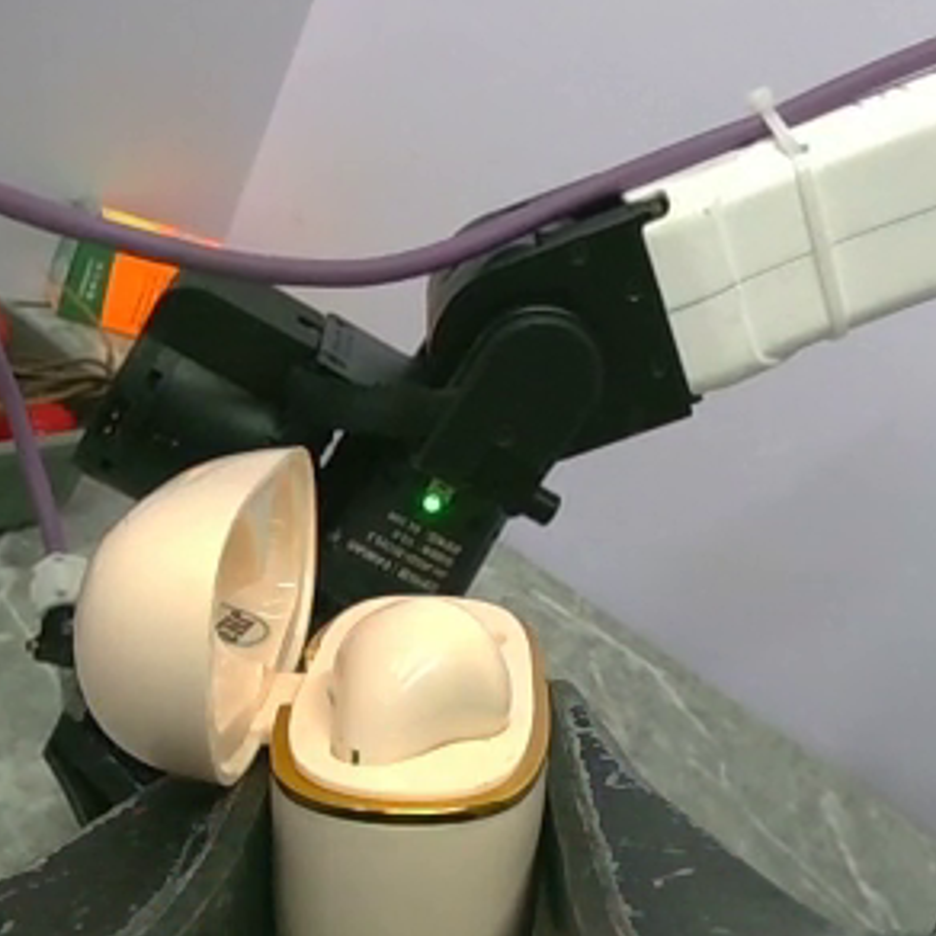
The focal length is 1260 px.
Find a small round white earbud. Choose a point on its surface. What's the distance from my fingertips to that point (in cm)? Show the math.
Where the fingertips would meet: at (433, 702), depth ≈ 14.9 cm
Small round white earbud: at (418, 674), depth ≈ 9.8 cm
Forward = object depth − fingertip depth = 9.8 − 14.9 = -5.1 cm
Right of the fingertips ≈ 0.1 cm
Down from the fingertips ≈ -0.8 cm
Total distance = √(forward² + right² + down²) = √((-5.1)² + 0.1² + (-0.8)²) = 5.2 cm
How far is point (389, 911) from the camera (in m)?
0.094
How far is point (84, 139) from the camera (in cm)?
87.2
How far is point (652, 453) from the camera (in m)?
0.853
